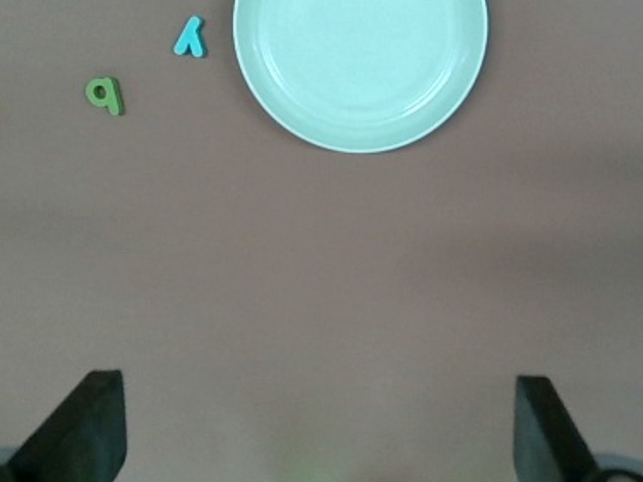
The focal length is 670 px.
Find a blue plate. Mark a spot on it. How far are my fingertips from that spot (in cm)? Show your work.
Where the fingertips would meet: pixel (325, 390), depth ≈ 16.4 cm
Blue plate: pixel (359, 26), depth ≈ 54.0 cm
Forward = object depth − fingertip depth = 54.0 − 16.4 = 37.6 cm
Right of the fingertips ≈ 0.2 cm
Down from the fingertips ≈ -15.9 cm
Distance = √(forward² + right² + down²) = √(37.6² + 0.2² + (-15.9)²) = 40.8 cm
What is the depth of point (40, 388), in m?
0.637
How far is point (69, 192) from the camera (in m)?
0.585
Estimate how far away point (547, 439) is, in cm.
12.0
